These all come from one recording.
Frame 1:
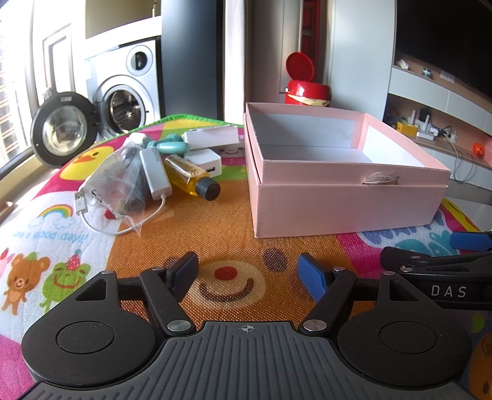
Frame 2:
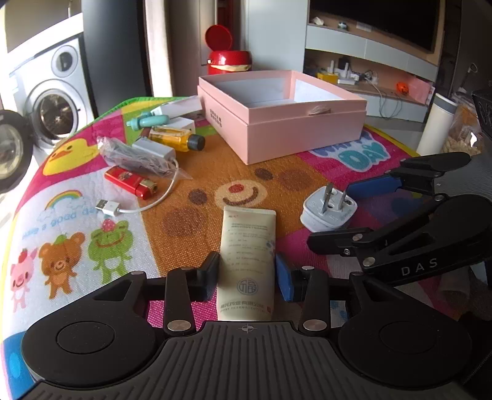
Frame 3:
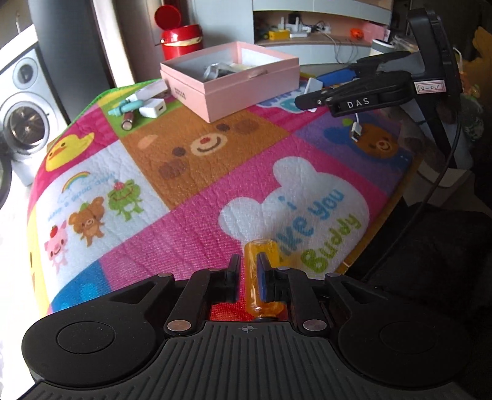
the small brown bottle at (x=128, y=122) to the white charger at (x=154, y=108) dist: 5 cm
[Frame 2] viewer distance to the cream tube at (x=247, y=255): 14 cm
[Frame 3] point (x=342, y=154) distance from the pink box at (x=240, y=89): 18 cm
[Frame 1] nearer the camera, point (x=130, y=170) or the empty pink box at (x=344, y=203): The empty pink box at (x=344, y=203)
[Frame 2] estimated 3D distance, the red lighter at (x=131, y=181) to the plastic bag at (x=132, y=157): 3 cm
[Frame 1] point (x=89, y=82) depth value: 108 cm
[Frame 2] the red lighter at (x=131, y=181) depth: 22 cm
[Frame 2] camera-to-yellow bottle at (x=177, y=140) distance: 27 cm
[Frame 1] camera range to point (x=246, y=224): 20 cm
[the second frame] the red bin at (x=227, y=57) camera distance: 104 cm
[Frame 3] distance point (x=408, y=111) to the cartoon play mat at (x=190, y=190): 26 cm
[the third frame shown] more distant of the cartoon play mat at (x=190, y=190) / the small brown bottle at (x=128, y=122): The small brown bottle
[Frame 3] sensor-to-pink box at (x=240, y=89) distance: 33 cm
